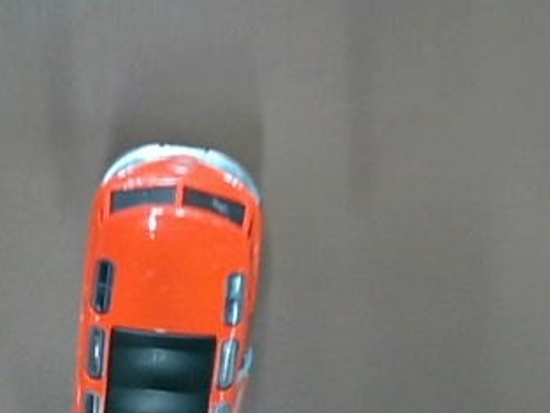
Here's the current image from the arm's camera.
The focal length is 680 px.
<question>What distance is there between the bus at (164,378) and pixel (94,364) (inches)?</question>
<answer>0.7in</answer>
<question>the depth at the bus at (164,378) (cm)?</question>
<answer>17.1cm</answer>
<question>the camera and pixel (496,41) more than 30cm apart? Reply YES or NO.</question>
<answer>NO</answer>
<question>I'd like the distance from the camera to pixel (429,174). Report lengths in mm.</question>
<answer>223mm</answer>
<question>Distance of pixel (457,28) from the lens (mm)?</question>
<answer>216mm</answer>
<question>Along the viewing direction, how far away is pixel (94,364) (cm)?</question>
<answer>17.1cm</answer>
